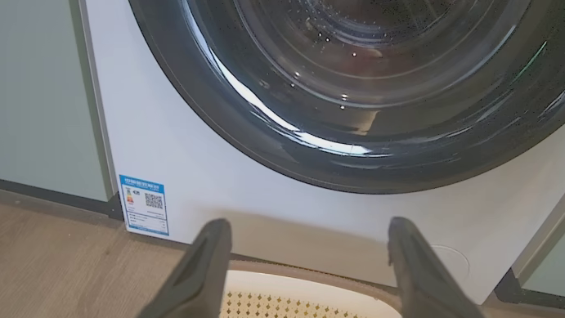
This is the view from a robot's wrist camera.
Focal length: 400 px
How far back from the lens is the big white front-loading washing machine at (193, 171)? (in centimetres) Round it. Approximately 58 centimetres
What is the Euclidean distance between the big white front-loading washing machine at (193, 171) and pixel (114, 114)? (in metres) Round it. Approximately 0.12 metres
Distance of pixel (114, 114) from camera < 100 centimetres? Yes
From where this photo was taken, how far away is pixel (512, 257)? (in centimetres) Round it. Approximately 55 centimetres
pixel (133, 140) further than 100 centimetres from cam No
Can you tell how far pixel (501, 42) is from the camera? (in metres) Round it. Approximately 0.39 metres
